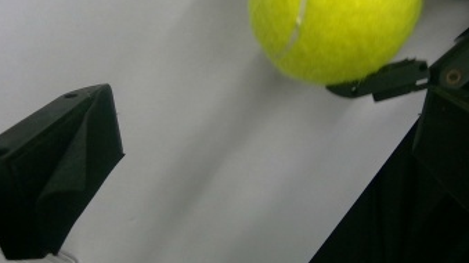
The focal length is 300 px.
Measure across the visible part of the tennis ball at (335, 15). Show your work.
True size: about 6.1 cm
Opposite edges: (249, 15), (418, 15)
Apparent size = 418 - 249 = 169 px
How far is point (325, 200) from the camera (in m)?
0.20
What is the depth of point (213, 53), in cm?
18.0
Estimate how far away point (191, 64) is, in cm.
17.9
